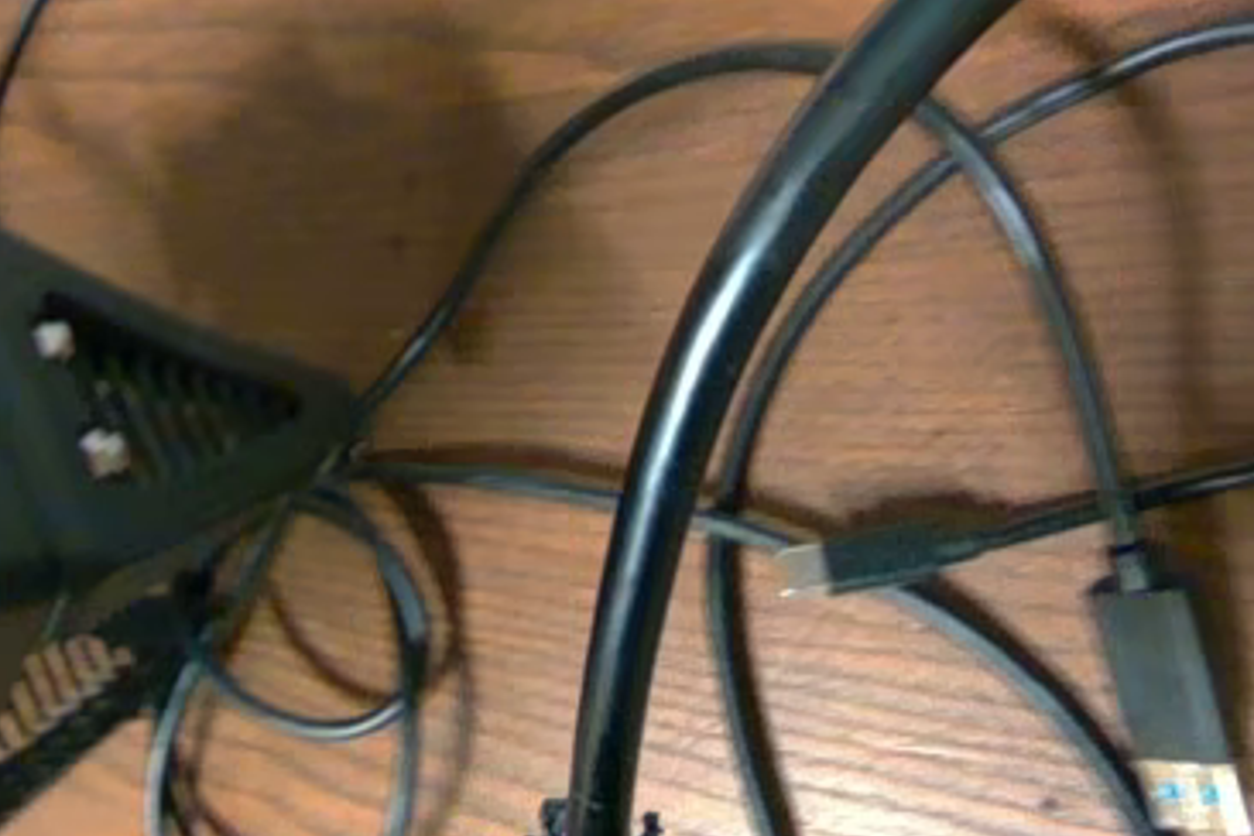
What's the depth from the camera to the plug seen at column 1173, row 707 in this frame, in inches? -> About 6.6 in.
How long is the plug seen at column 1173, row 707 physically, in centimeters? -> About 4.4 cm.
